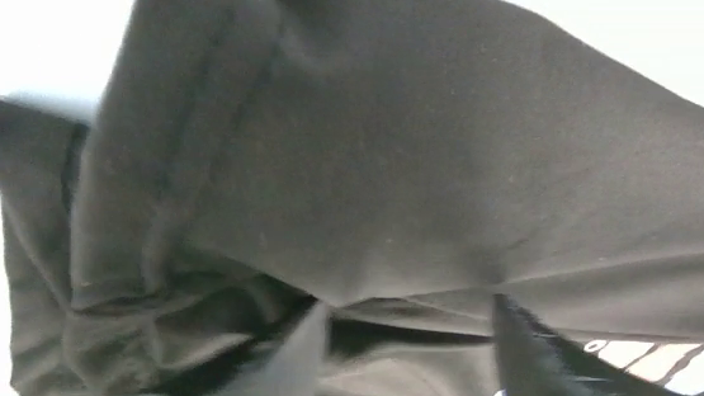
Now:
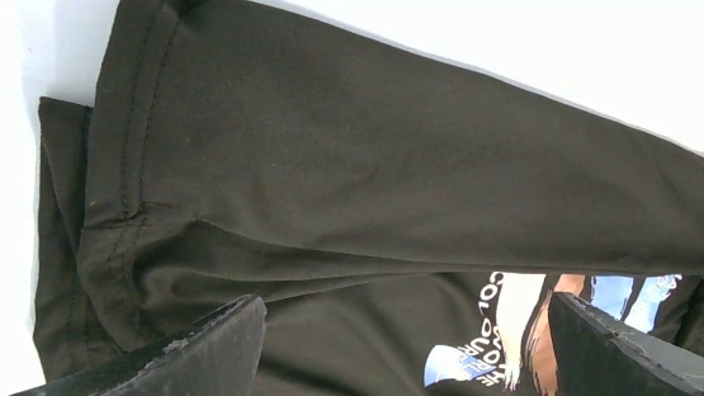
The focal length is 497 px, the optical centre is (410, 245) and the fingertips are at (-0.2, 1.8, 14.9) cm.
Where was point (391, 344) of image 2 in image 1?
[460, 392]
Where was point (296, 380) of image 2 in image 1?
out of view
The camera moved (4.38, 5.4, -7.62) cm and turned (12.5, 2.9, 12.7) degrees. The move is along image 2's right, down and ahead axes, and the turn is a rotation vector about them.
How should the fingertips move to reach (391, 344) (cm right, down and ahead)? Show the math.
Same point in image 1: (460, 392)
Lens distortion: small
With the camera's turn undone = (460, 392) rotated by (-12.5, -2.9, -12.7) degrees = (485, 504)
Parallax in y = 504 − 344 = 160 px
Pixels from centre = 504 − 245 = 259 px
Depth = (focal length × move down − pixels from centre × move ahead) ÷ parallax = (497 × 5.4 − 259 × (-7.62)) ÷ 160 = (2683.8 − (-1973.58)) ÷ 160 = 4657.38 ÷ 160 = 29.1 cm
Right of the camera = (x − centre x) × depth ÷ focal length = (391 − 410) × 29.1 ÷ 497 = -1.1 cm
Down from the camera = (y − centre y) × depth ÷ focal length = (344 − 245) × 29.1 ÷ 497 = 5.8 cm
Offset = (right, down, depth) − fingertips = (-1.1, 5.8, 29.1) − (-0.2, 1.8, 14.9) = (-0.9, 4.0, 14.2) cm
Between the fingers? no
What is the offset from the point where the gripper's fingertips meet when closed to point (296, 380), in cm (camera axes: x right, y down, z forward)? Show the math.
Same point in image 1: out of view, so can't triangulate
Depth by eye ≈ 27.3 cm
Right of the camera = (x − centre x) × depth ÷ focal length = (296 − 410) × 27.3 ÷ 497 = -6.3 cm
Down from the camera = (y − centre y) × depth ÷ focal length = (380 − 245) × 27.3 ÷ 497 = 7.4 cm
Offset = (right, down, depth) − fingertips = (-6.3, 7.4, 27.3) − (-0.2, 1.8, 14.9) = (-6.1, 5.6, 12.4) cm
Between the fingers? no
